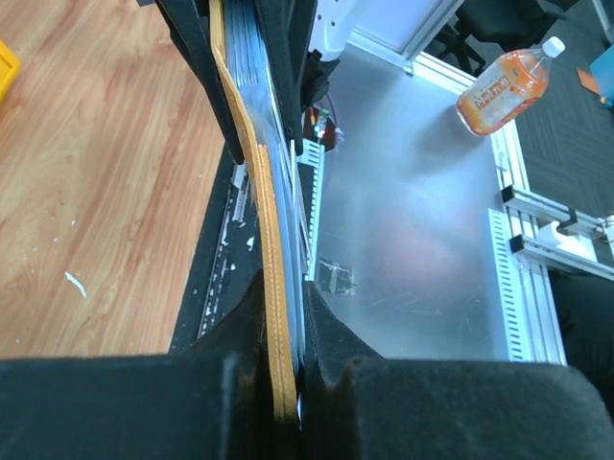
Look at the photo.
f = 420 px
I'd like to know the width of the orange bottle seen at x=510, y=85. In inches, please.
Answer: 4.1in
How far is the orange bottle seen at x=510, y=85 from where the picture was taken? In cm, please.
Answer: 73.6cm
